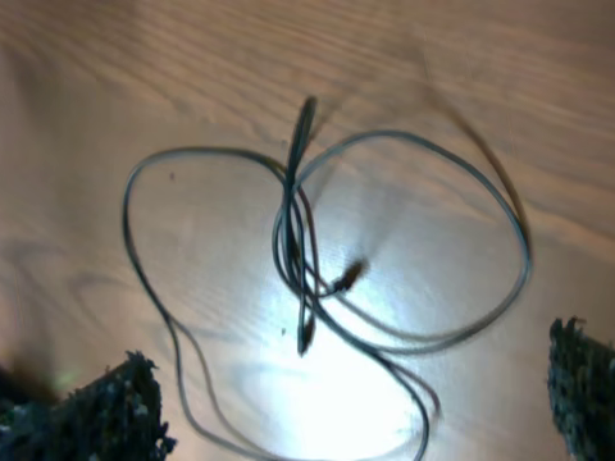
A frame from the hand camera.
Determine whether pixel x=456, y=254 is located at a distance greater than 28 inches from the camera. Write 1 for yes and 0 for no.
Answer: 0
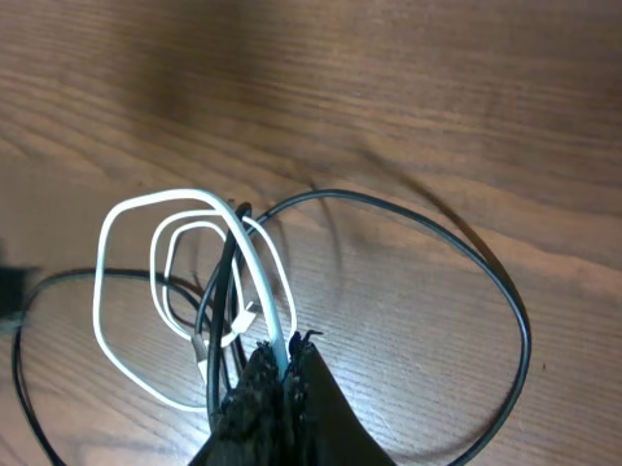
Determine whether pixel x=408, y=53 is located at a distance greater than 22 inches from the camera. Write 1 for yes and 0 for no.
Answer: 0
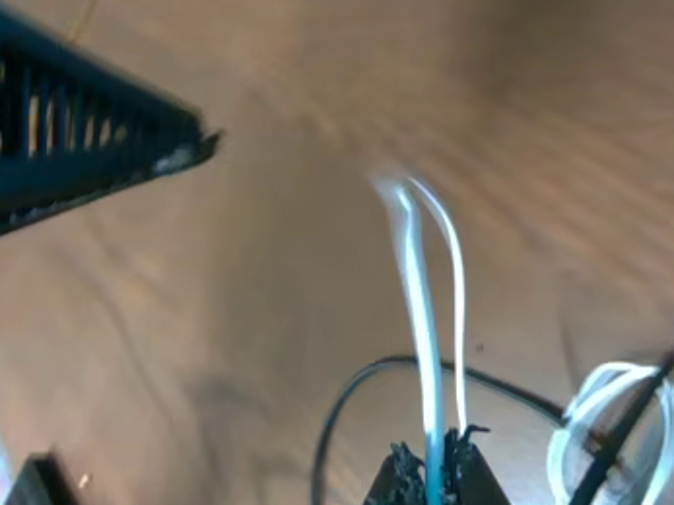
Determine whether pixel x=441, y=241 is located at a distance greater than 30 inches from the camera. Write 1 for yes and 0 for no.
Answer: 0
